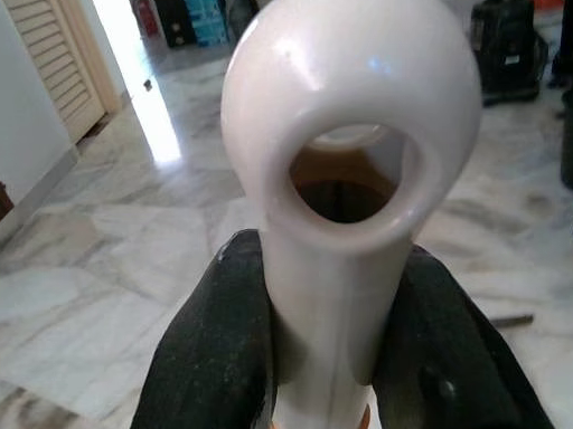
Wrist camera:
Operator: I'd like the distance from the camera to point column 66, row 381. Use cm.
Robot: About 106.8 centimetres.
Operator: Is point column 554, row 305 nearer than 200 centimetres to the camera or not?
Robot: Yes.
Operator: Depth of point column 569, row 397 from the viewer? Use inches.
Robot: About 32.6 inches.
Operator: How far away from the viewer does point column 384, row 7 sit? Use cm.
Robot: About 7.1 centimetres.
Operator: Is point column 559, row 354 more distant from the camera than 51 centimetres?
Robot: Yes.
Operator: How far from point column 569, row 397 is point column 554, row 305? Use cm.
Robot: About 21.4 centimetres.
